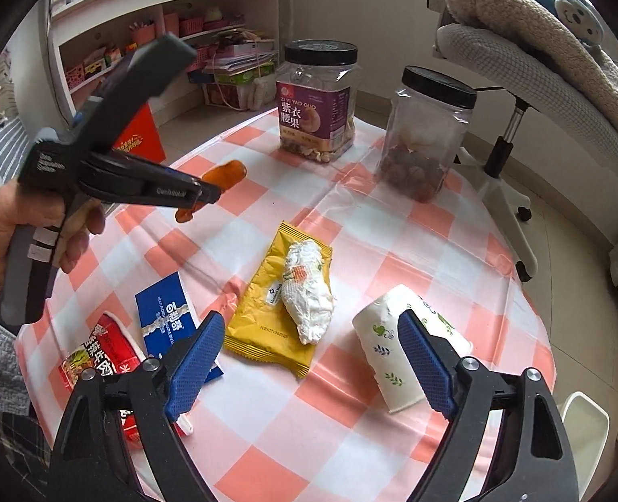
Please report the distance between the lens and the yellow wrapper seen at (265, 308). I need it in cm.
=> About 21.2 cm
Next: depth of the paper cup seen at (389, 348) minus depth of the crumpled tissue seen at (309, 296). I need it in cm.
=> About -3.6 cm
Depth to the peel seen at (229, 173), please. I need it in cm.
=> About 22.7 cm
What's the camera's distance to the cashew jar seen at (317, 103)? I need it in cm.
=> About 26.7 cm
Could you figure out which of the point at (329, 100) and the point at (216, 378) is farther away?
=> The point at (329, 100)
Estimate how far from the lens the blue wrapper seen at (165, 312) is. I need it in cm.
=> About 19.3 cm
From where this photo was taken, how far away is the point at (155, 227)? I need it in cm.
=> About 27.5 cm
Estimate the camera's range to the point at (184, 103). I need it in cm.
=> About 110.0 cm
